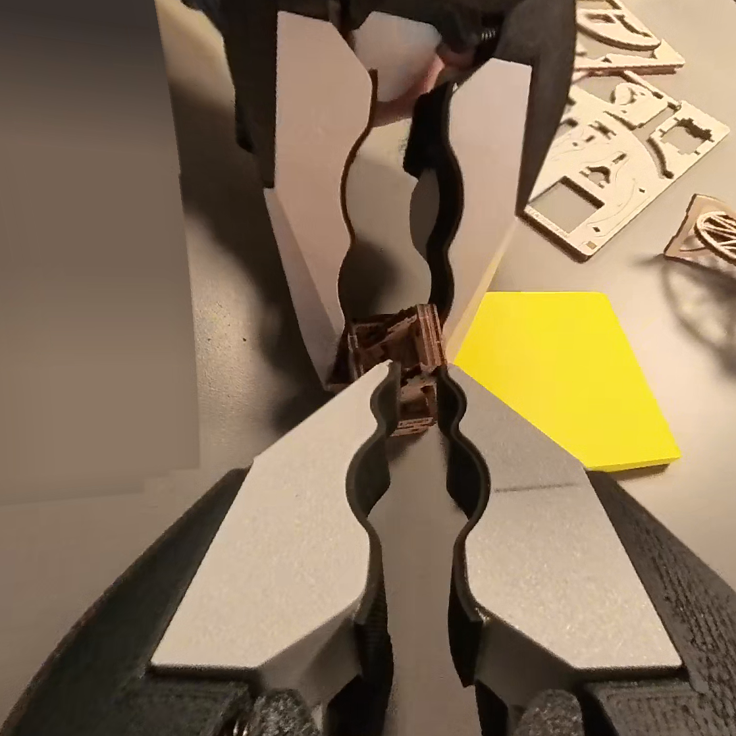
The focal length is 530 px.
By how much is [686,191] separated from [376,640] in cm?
27.6

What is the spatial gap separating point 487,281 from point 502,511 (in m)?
0.104

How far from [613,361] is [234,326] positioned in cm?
14.2

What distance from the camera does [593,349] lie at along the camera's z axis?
0.200 meters

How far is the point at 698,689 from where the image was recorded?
5.5 centimetres

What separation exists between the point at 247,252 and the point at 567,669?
0.190 meters

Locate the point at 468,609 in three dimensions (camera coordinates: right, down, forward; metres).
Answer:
(0.014, 0.033, 0.068)

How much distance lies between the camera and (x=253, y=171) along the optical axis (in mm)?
242

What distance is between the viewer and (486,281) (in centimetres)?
17.2

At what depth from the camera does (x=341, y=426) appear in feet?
0.355

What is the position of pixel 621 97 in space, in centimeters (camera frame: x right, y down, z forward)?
(15.1, -15.7, 31.6)

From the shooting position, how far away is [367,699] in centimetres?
13.4

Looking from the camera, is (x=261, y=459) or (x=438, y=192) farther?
(x=438, y=192)

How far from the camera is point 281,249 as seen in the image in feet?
0.526

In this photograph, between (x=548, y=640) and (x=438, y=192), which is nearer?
(x=548, y=640)

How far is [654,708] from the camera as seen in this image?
0.054 m

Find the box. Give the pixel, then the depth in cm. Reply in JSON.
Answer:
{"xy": [390, 343], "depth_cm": 17.2}

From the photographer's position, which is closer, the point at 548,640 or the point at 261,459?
the point at 548,640
